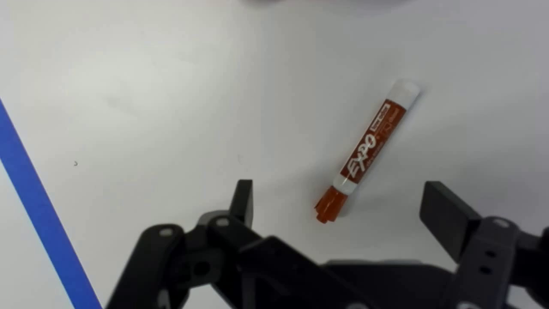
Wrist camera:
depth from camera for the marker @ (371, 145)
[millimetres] 235
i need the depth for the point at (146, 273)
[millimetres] 88
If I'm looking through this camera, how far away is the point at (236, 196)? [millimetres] 137
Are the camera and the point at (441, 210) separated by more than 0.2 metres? Nope
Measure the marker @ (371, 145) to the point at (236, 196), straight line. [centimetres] 13.4
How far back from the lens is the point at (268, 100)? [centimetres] 24.5
